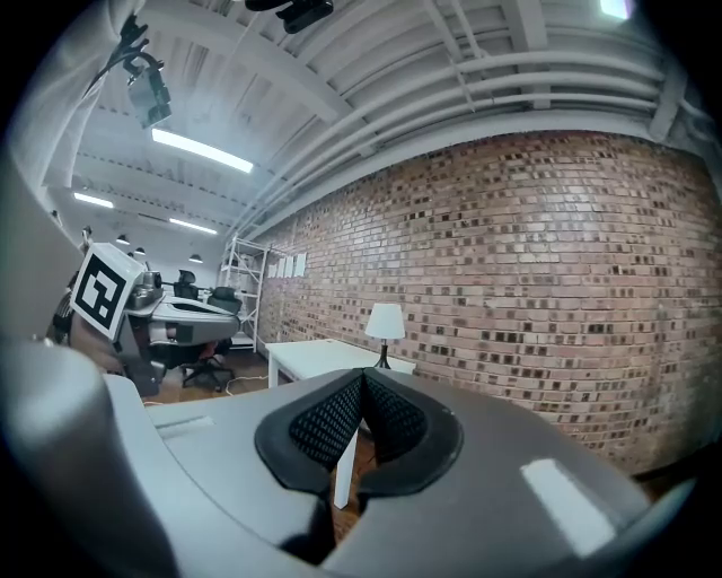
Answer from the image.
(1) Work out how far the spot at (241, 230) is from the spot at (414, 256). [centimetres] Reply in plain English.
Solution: The vector from the spot at (241, 230) to the spot at (414, 256) has a length of 451.8 cm.
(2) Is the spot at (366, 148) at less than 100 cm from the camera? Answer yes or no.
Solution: no
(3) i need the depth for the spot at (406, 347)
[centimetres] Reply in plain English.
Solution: Looking through the camera, the spot at (406, 347) is about 107.7 cm away.
